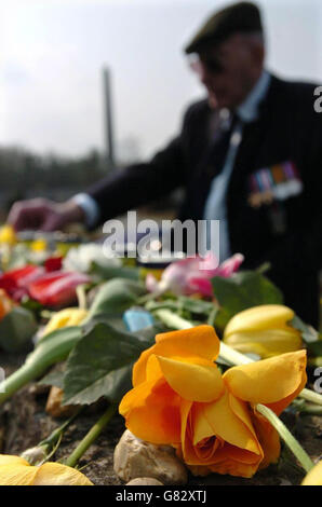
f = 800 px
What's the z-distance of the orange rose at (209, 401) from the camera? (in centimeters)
36.7 centimeters, roughly.

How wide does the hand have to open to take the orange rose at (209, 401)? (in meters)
Something like 0.069 meters.

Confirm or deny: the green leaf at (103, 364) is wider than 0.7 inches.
yes

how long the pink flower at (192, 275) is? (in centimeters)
Around 7.3 centimeters, longest side.

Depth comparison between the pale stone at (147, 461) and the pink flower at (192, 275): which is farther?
That's the pink flower.

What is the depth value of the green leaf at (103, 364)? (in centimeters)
The depth is 43.0 centimeters.

